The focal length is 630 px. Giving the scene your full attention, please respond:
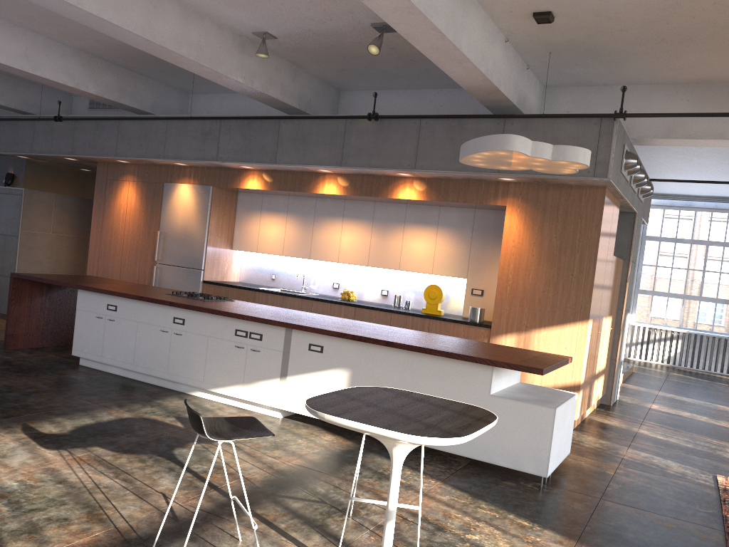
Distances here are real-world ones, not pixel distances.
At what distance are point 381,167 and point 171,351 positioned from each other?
10.3 ft

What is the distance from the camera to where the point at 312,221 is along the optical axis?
30.0 feet

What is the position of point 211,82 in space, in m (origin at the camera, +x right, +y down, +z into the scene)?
(-2.68, -3.04, 9.37)

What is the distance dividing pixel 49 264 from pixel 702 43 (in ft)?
34.4

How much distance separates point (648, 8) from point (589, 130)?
4.53 ft

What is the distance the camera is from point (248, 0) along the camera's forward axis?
238 inches

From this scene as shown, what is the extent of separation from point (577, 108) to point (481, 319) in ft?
9.00

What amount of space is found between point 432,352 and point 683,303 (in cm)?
1161

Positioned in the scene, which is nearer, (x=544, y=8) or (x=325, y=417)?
(x=325, y=417)

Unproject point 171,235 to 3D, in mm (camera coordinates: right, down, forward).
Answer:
(-3324, -786, 9548)

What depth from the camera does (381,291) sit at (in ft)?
29.1

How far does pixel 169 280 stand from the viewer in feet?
31.3

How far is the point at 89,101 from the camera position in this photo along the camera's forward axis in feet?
37.3

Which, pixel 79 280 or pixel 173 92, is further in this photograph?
pixel 173 92

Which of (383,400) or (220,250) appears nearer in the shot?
(383,400)

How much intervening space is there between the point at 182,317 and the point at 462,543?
4081 mm

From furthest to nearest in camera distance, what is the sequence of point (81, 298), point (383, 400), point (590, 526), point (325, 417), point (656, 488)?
point (81, 298), point (656, 488), point (590, 526), point (383, 400), point (325, 417)

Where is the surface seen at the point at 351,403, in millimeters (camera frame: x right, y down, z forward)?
(-191, 556, 3017)

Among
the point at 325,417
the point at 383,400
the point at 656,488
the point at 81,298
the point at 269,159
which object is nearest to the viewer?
the point at 325,417

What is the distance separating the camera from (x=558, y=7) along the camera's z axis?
5396 mm

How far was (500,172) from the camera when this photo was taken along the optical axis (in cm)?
680

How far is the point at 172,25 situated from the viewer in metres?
6.21

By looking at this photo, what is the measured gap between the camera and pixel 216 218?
30.9 feet
